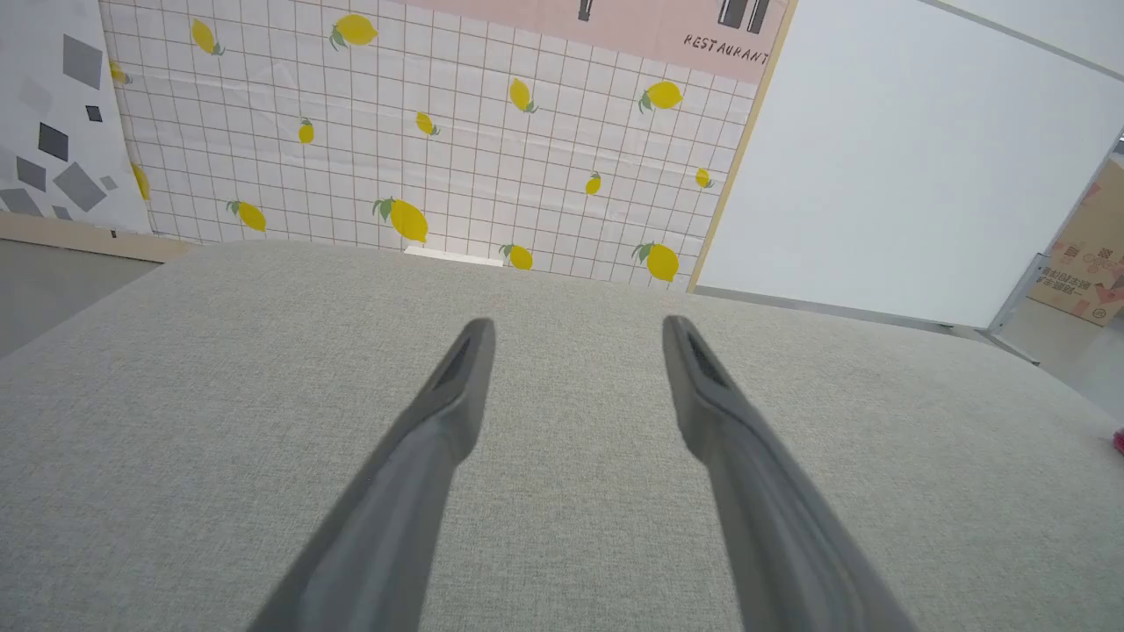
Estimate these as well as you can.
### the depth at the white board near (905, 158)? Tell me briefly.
Depth: 106.8 cm.

